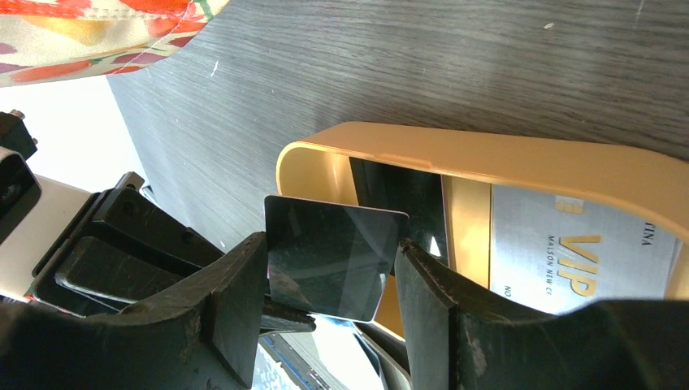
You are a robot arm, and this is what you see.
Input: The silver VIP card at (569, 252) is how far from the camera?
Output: About 0.125 m.
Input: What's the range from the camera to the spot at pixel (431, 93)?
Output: About 0.154 m.
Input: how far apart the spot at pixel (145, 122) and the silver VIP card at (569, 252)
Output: About 0.584 m.
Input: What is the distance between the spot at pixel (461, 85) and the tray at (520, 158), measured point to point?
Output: About 0.049 m.
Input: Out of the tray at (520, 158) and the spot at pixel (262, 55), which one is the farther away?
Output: The spot at pixel (262, 55).
